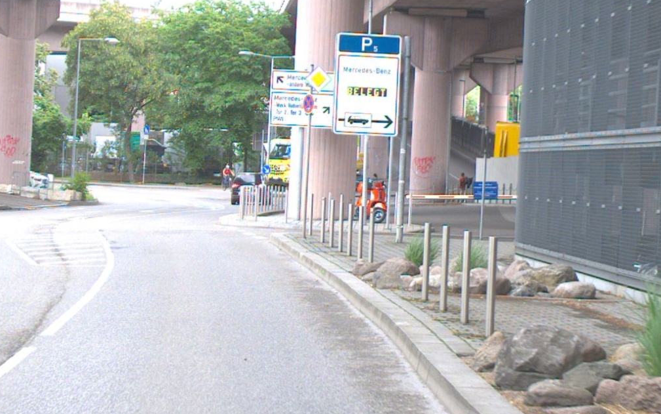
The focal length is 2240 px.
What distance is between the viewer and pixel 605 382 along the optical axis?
48.0ft

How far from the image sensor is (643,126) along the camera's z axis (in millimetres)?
29696

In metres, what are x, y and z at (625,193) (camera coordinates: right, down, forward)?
(4.03, -0.18, 30.82)

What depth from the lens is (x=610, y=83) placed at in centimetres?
3258

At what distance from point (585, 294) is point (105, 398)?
13810 mm

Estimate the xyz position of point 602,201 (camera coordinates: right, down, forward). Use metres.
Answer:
(3.95, -0.08, 32.76)

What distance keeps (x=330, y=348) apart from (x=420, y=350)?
2.77 feet

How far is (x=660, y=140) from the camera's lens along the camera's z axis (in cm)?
2855

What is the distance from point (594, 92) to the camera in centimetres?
3395

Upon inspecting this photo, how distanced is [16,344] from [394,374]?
3772 millimetres

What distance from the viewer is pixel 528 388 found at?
15.0m

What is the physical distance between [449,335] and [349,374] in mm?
2326

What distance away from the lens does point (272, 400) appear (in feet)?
50.9

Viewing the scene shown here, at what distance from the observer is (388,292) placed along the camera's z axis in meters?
27.6

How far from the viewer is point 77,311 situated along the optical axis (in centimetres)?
2500

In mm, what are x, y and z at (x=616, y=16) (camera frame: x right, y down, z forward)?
(4068, -2679, 32067)
